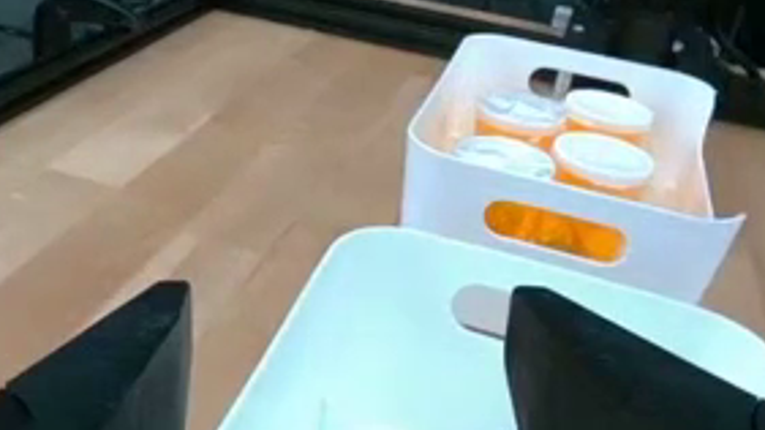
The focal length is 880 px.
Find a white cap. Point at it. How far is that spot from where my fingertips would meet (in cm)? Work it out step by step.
Where the fingertips would meet: at (356, 330), depth ≈ 11.0 cm
White cap: at (597, 156), depth ≈ 40.9 cm
Forward = object depth − fingertip depth = 40.9 − 11.0 = 29.9 cm
Right of the fingertips ≈ 14.0 cm
Down from the fingertips ≈ -2.8 cm
Total distance = √(forward² + right² + down²) = √(29.9² + 14.0² + (-2.8)²) = 33.1 cm
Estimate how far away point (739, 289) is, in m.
0.458
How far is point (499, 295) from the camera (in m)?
0.298
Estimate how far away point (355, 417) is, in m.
0.325
